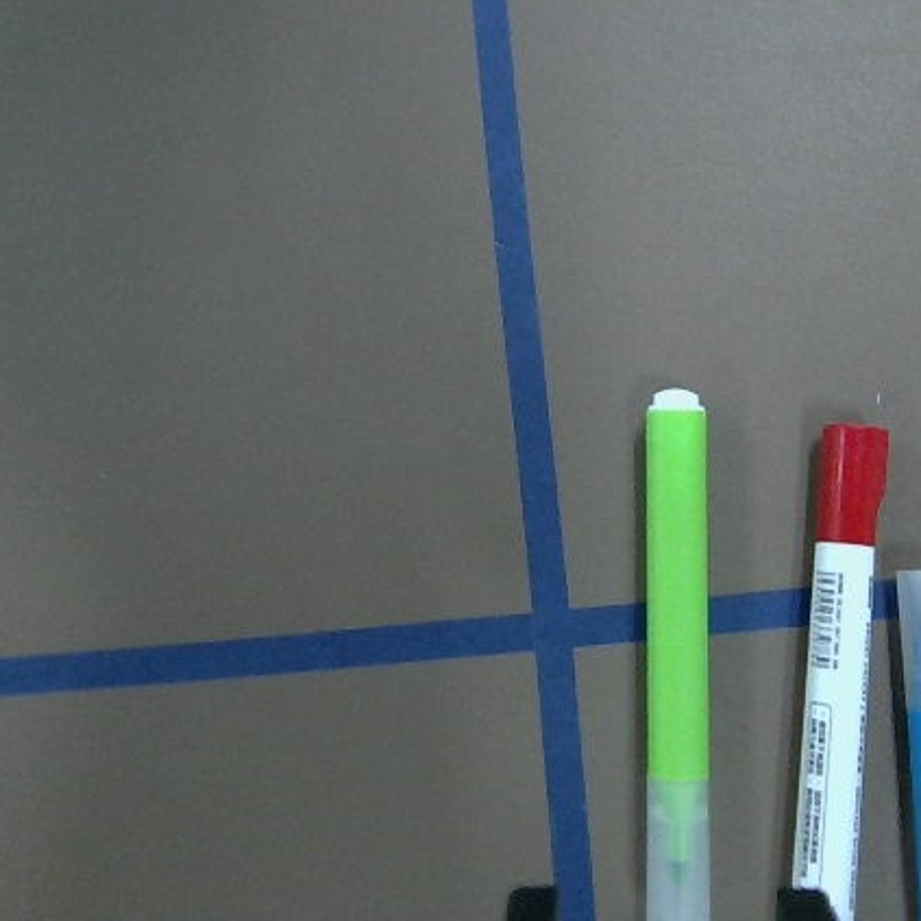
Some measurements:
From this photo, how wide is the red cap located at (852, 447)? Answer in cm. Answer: 1.6
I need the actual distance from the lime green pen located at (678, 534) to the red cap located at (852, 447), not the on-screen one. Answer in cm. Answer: 5.0
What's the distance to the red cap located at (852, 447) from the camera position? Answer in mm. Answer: 259
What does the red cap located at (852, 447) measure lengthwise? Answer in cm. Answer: 3.1
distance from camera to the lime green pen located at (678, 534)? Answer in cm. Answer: 25.6
